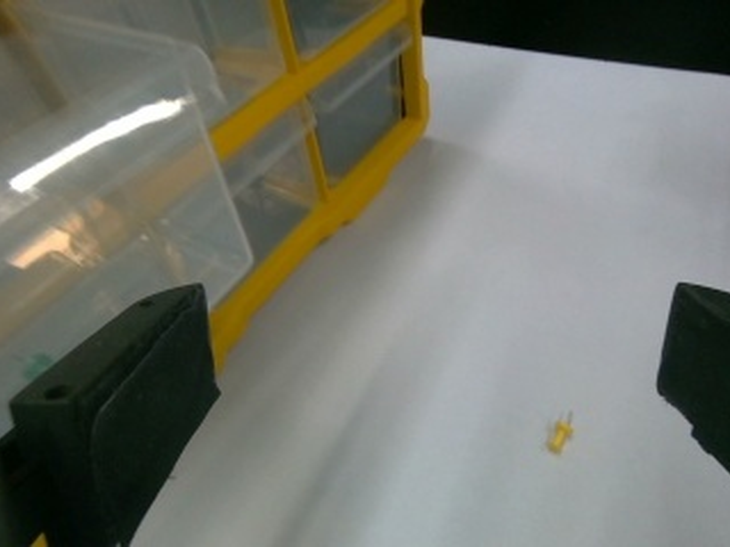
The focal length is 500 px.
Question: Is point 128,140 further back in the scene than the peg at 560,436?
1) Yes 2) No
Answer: 2) No

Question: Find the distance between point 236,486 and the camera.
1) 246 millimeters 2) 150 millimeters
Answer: 1) 246 millimeters

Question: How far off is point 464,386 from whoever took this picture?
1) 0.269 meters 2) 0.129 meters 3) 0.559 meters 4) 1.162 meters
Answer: 1) 0.269 meters

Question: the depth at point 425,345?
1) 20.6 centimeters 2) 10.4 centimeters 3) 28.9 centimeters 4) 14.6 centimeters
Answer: 3) 28.9 centimeters

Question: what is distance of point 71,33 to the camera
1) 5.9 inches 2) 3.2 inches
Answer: 1) 5.9 inches

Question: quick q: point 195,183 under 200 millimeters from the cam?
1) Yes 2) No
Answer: 1) Yes

